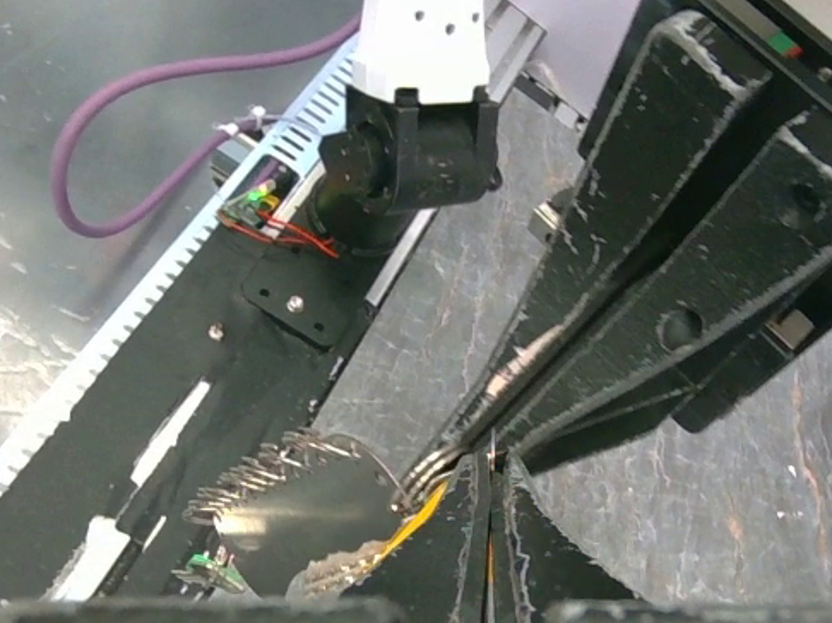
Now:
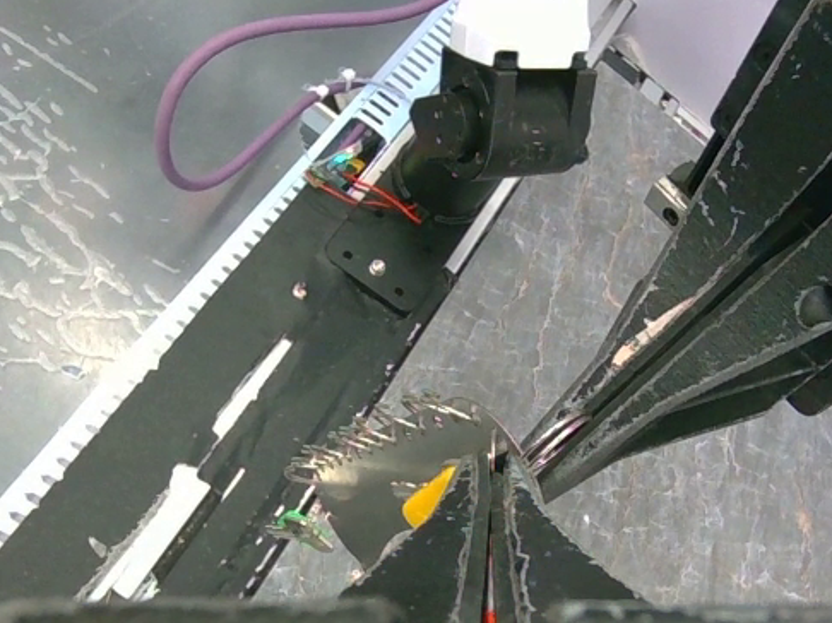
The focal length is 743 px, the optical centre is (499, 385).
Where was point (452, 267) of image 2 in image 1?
[373, 300]
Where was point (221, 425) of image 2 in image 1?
[139, 473]
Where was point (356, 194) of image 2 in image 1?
[271, 231]
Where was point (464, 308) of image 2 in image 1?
[387, 340]
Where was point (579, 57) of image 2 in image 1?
[480, 90]
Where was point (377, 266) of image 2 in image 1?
[295, 302]
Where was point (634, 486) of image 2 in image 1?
[565, 506]
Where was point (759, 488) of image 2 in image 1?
[690, 499]
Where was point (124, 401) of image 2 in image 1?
[34, 455]
